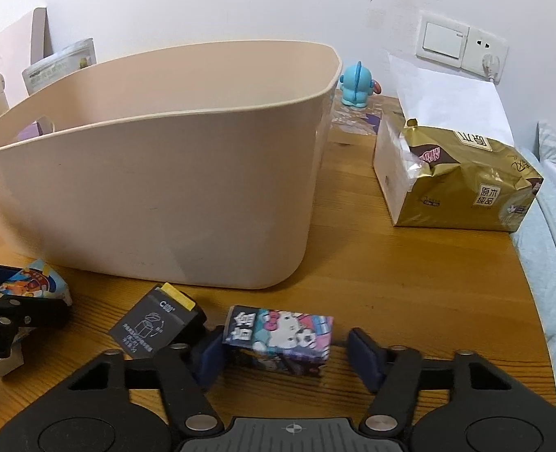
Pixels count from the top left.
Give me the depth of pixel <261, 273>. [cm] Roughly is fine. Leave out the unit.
16
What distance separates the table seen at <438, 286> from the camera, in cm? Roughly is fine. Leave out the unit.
18
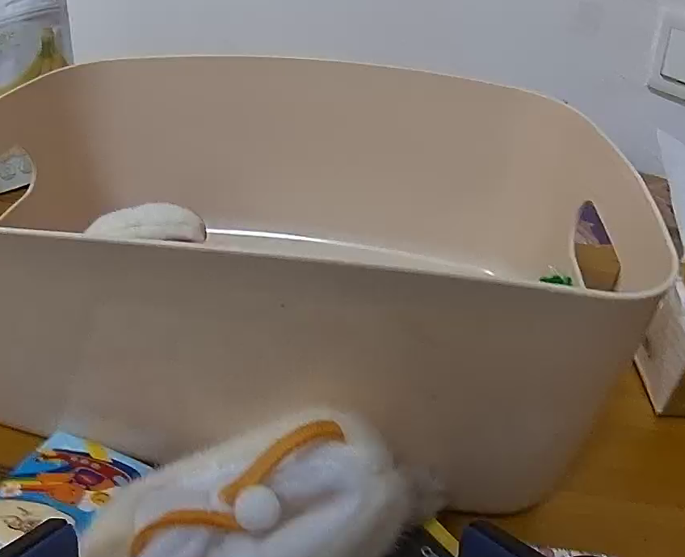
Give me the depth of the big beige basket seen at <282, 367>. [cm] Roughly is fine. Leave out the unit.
17
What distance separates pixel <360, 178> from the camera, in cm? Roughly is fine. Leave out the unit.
35
